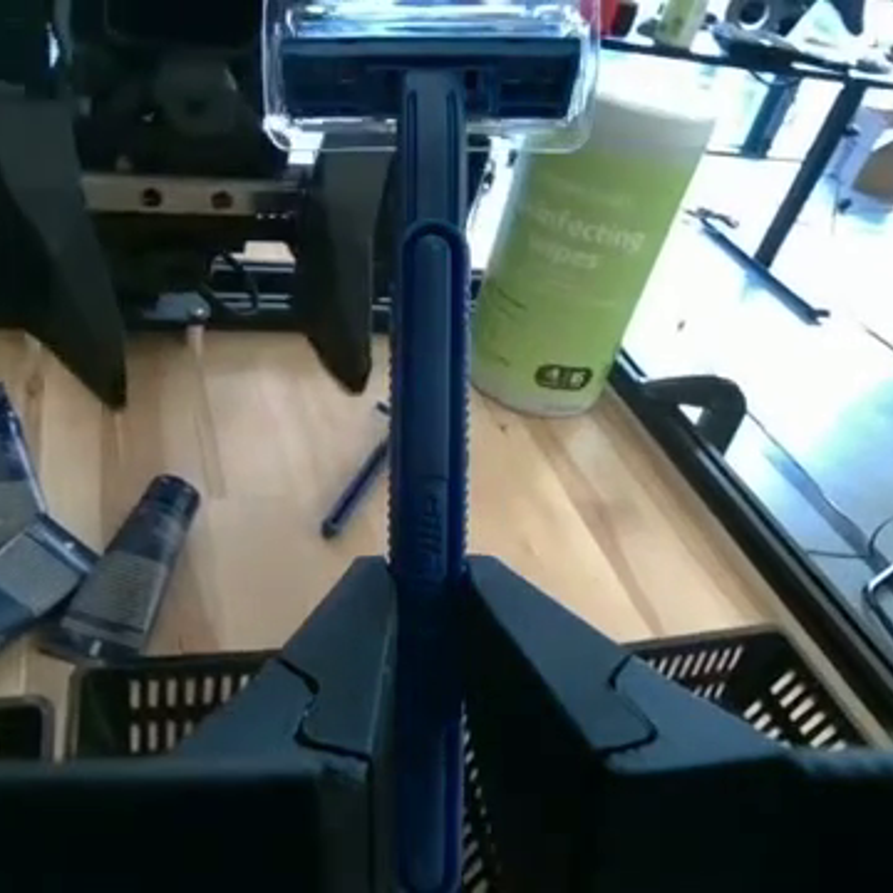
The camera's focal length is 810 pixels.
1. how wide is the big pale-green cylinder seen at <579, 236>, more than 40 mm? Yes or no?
Yes.
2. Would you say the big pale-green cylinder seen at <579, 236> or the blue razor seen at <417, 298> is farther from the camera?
Of the big pale-green cylinder seen at <579, 236> and the blue razor seen at <417, 298>, the more distant from the viewpoint is the big pale-green cylinder.
